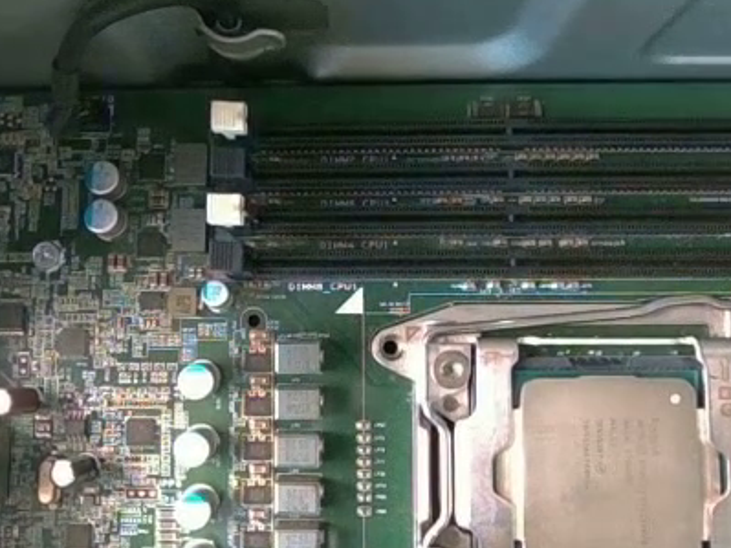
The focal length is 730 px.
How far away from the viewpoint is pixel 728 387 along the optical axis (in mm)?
164

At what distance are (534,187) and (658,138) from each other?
0.103ft

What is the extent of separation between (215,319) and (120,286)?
24mm

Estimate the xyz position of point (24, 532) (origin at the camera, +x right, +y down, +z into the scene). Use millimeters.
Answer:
(-79, 60, 164)

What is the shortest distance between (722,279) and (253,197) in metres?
0.109

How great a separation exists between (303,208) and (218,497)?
0.227 ft

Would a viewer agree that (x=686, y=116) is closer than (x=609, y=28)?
No

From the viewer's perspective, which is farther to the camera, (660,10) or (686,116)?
(686,116)

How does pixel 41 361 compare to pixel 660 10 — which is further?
pixel 41 361

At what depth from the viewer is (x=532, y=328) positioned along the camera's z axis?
6.62 inches

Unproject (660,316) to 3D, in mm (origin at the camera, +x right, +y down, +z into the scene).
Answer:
(67, 10, 169)

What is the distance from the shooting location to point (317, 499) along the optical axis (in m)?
0.160

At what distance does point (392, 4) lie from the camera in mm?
147

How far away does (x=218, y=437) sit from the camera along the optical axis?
166 millimetres

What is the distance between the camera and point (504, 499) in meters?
0.161

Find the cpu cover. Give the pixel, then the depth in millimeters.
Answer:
(598,462), 160 millimeters

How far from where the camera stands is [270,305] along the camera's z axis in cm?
17.0

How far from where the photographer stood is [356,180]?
0.171m
